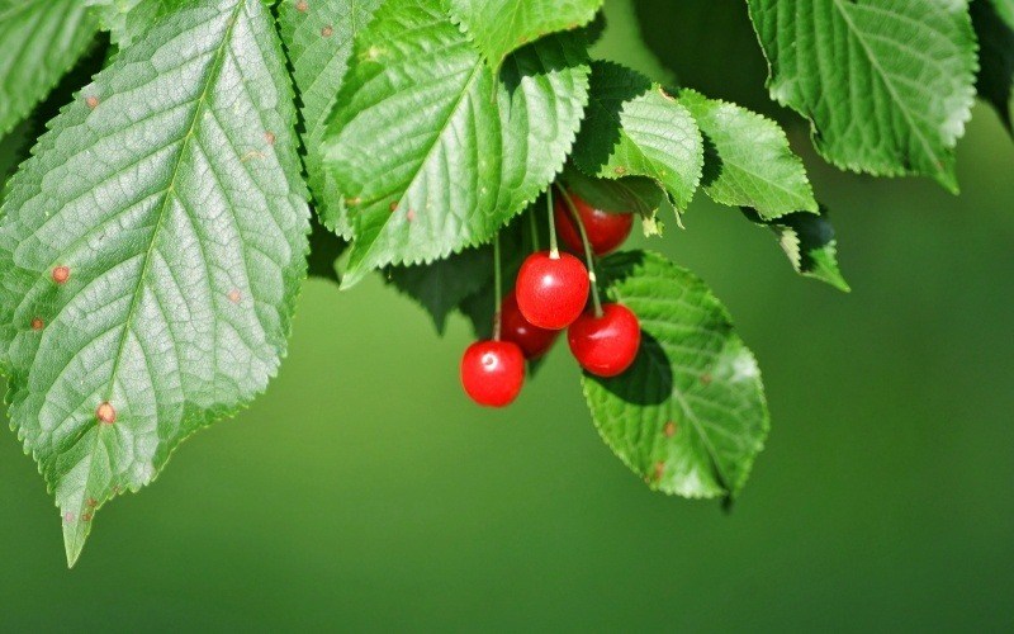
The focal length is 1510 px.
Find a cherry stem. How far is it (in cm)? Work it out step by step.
Pixel: (586, 250)
Opposite edges: (560, 187), (601, 316)
Span in pixels = √((601 - 560)² + (316 - 187)²) = 135 px
Actual span ≈ 3.6 cm
Depth = focal length · actual span / span in pixels = 1510 · 3.6 / 135 = 40.3 cm
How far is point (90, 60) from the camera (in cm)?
39.1
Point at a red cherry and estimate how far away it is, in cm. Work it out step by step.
Pixel: (551, 289)
Opposite edges: (546, 329), (558, 254)
Span in pixels = √((558 - 546)² + (329 - 254)²) = 76 px
Actual span ≈ 1.9 cm
Depth = focal length · actual span / span in pixels = 1510 · 1.9 / 76 = 37.8 cm
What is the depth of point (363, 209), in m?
0.332
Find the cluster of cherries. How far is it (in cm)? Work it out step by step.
Pixel: (555, 310)
Opposite edges: (487, 406), (626, 213)
Span in pixels = √((626 - 487)² + (406 - 213)²) = 238 px
Actual span ≈ 6.2 cm
Depth = focal length · actual span / span in pixels = 1510 · 6.2 / 238 = 39.3 cm
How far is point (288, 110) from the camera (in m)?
0.345
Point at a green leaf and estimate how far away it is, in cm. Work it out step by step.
Pixel: (680, 383)
Opposite edges: (641, 251), (707, 495)
Span in pixels = √((707 - 641)² + (495 - 251)²) = 253 px
Actual span ≈ 6.9 cm
Depth = focal length · actual span / span in pixels = 1510 · 6.9 / 253 = 41.2 cm
